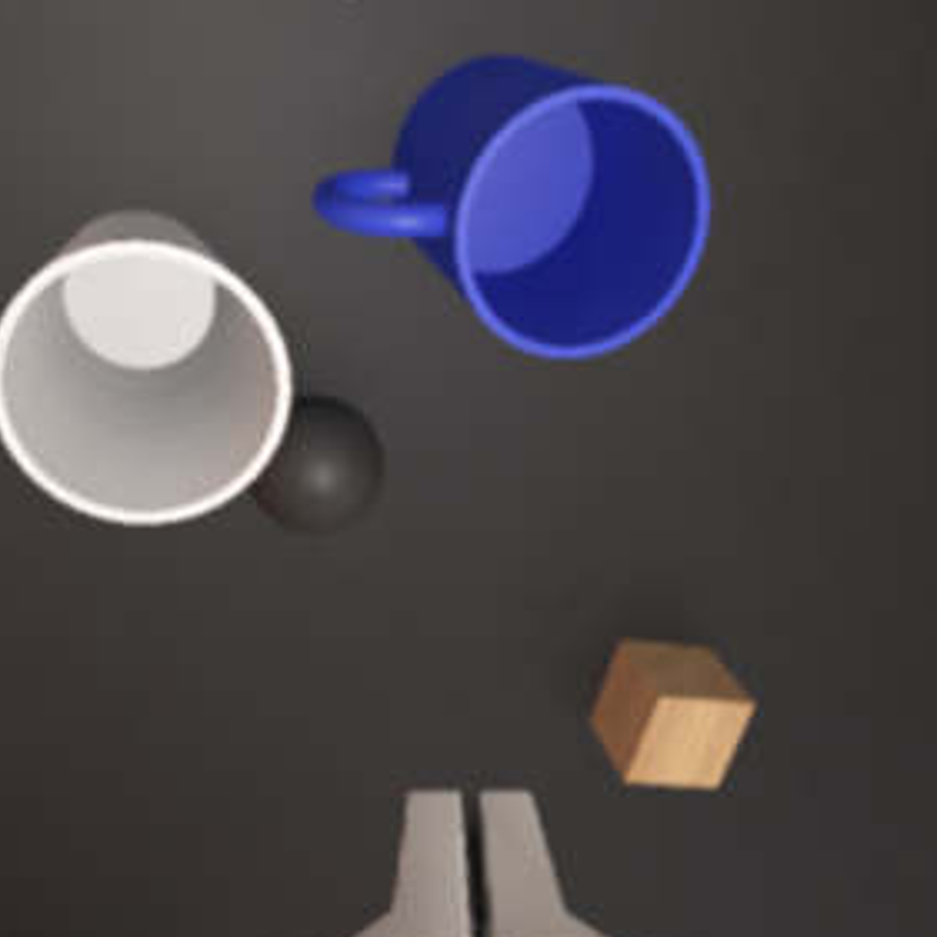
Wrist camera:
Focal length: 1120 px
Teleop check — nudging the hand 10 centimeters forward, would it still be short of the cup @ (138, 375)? yes
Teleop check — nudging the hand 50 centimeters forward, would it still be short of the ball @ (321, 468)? no
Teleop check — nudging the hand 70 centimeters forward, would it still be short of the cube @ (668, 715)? no
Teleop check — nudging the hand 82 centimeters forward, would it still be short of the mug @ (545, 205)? no
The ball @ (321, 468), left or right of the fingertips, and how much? left 3.7 centimeters
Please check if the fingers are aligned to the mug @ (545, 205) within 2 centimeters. no
